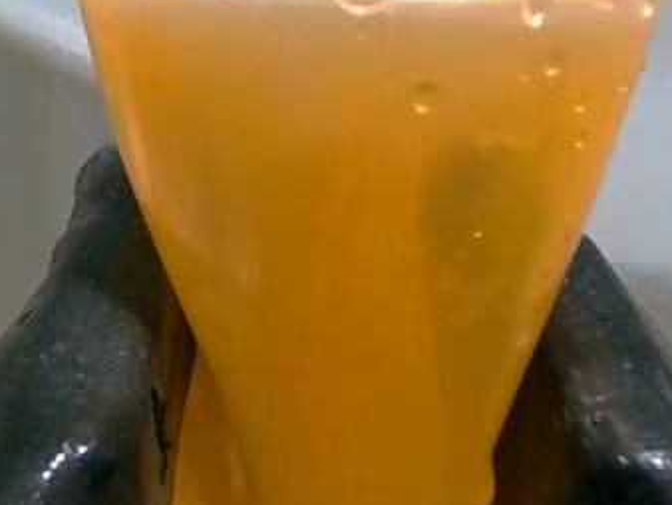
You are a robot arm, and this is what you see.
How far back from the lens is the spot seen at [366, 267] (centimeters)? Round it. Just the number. 6
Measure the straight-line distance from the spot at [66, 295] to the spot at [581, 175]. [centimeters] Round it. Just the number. 4
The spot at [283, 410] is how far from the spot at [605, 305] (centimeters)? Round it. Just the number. 3
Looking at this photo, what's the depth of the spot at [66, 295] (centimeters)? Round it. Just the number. 6
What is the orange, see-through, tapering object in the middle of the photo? a cup or similar container
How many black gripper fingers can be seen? two
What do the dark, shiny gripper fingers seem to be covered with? black rubber or plastic
